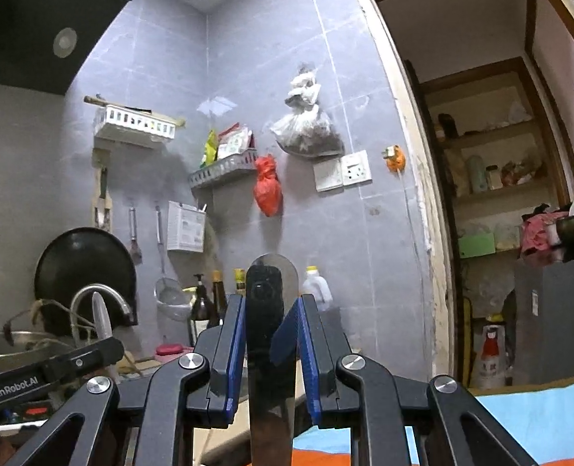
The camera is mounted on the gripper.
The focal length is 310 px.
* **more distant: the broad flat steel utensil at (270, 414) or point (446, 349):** Point (446, 349).
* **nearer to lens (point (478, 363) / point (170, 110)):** Point (170, 110).
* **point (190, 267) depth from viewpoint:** 102 cm.
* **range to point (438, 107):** 187 cm.
